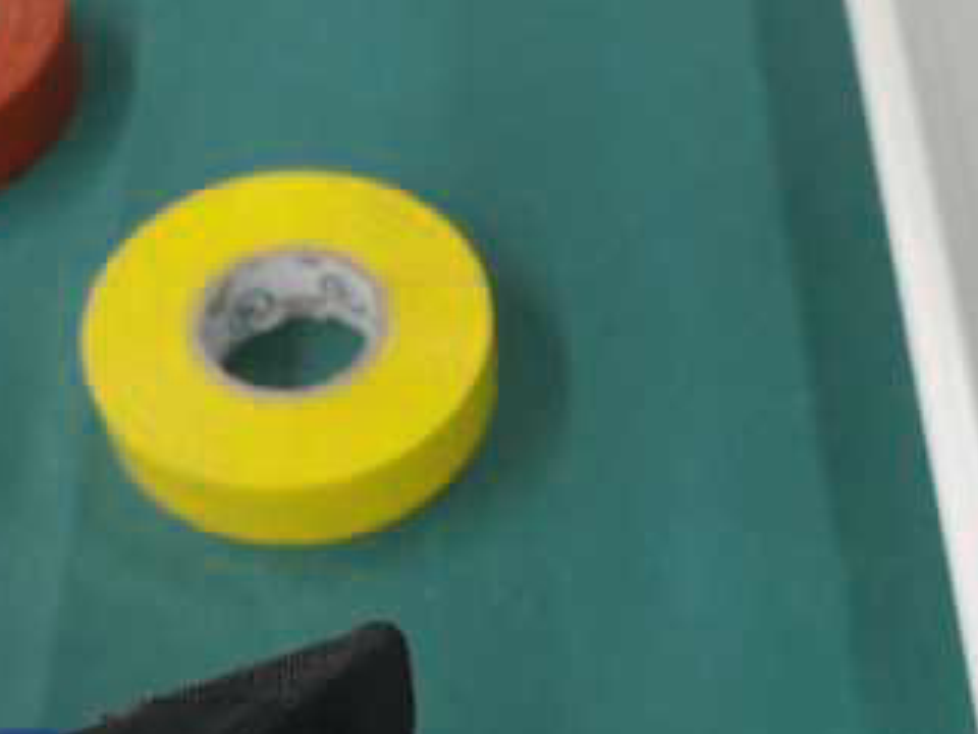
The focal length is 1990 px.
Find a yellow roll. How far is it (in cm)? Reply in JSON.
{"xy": [288, 429], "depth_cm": 35.1}
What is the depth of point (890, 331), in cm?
39.5
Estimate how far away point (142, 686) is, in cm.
34.4
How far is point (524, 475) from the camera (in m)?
0.37
